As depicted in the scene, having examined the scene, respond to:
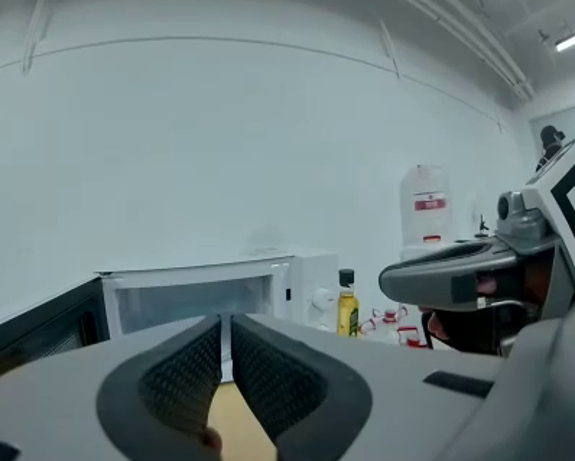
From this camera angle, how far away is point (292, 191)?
1.12 metres

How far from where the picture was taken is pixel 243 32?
100.7cm

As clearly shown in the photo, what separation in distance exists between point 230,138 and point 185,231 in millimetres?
509

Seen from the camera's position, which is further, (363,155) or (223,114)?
(363,155)

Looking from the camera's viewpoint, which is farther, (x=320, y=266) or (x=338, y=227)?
(x=338, y=227)

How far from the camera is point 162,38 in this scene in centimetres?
80.4

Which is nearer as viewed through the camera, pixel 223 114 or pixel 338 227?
pixel 223 114

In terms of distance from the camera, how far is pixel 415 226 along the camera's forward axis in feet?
4.59

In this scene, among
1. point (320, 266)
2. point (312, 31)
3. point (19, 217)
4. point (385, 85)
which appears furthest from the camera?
point (385, 85)

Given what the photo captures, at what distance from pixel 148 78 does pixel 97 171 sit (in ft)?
1.81

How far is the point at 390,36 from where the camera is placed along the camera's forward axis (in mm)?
1560

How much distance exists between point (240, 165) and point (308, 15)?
133.8cm

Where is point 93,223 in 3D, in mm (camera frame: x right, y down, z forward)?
(-850, -16, 718)

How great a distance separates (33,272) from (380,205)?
1960mm

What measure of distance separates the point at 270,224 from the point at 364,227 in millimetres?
593

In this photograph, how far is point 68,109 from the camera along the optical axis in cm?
61.4

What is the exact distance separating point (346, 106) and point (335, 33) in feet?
2.16

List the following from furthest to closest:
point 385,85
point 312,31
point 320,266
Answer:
point 385,85, point 312,31, point 320,266

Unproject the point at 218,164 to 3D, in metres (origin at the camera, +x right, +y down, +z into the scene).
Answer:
(-0.314, -0.316, 0.961)

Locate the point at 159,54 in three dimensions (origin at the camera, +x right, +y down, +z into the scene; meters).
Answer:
(-0.620, -0.952, 0.806)

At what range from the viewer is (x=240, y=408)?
0.32 metres

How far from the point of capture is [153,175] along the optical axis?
2.733 ft

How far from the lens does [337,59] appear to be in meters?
1.28
